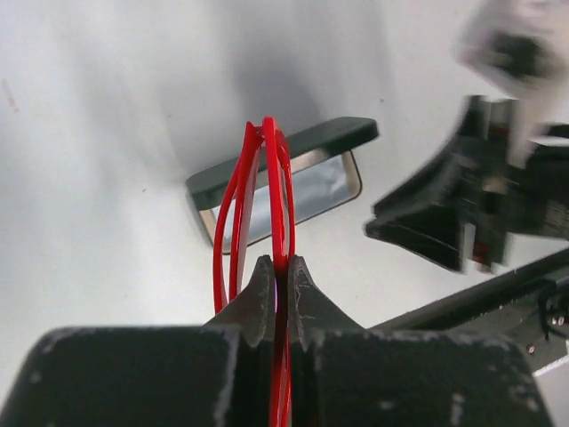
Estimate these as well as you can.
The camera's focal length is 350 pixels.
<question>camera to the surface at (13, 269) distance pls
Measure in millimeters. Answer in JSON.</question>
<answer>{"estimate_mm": 290}</answer>
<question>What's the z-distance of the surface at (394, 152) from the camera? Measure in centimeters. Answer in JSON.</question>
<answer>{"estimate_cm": 37.9}</answer>
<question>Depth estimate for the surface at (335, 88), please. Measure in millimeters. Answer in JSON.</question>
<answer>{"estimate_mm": 349}</answer>
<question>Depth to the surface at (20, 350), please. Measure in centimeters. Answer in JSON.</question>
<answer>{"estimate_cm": 30.0}</answer>
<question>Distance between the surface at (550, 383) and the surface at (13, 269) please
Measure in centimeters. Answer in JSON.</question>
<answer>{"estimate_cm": 68.6}</answer>
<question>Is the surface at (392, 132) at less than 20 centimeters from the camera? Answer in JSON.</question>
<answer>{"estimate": false}</answer>
